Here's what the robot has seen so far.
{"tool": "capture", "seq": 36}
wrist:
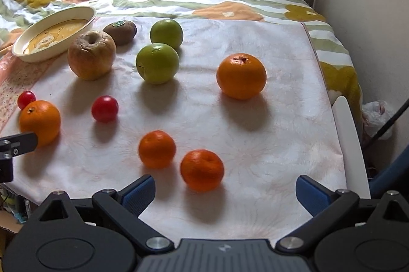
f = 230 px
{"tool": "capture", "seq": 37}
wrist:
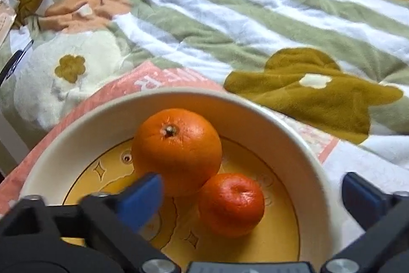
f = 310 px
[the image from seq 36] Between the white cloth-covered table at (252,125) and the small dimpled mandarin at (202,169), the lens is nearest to the small dimpled mandarin.
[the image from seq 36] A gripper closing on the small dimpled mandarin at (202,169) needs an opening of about 3.7 centimetres.
